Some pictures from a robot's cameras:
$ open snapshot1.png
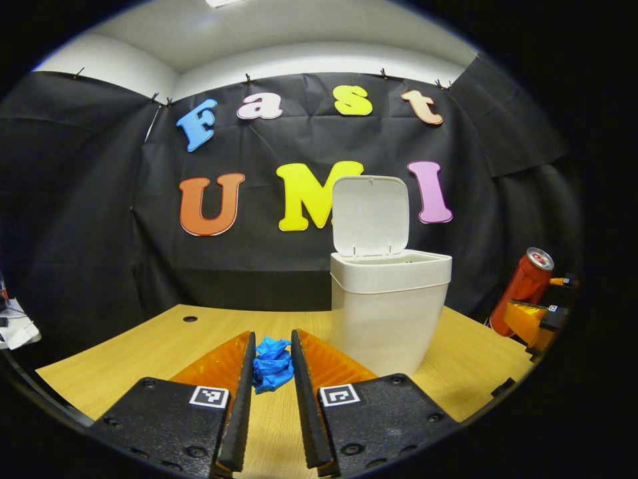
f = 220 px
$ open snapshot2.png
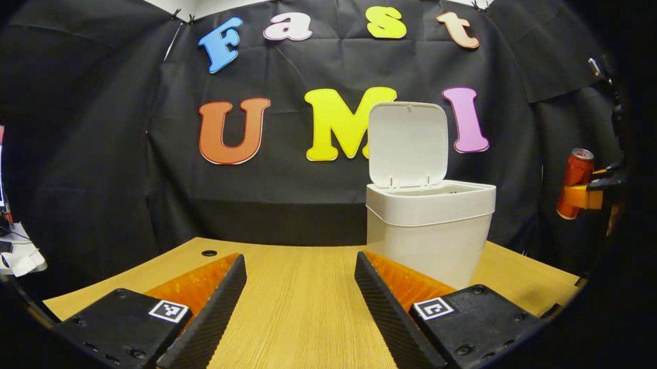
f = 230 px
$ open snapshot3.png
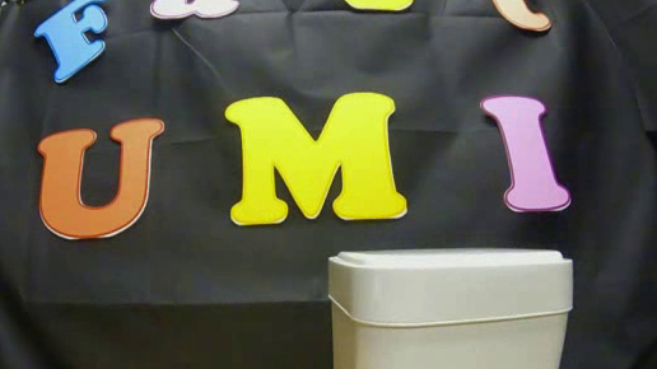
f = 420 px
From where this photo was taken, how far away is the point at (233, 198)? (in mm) 750 mm
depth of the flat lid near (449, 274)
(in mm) 261 mm
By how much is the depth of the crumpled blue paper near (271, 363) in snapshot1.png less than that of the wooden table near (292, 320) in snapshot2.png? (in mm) 212 mm
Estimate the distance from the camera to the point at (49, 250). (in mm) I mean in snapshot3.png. 658 mm
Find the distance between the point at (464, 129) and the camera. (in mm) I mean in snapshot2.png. 707 mm
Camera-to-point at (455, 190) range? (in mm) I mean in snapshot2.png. 407 mm
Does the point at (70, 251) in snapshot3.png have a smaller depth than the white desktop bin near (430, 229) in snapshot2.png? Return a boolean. False
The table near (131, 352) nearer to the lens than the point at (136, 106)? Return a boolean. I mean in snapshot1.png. True
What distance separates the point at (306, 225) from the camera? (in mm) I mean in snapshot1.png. 770 mm
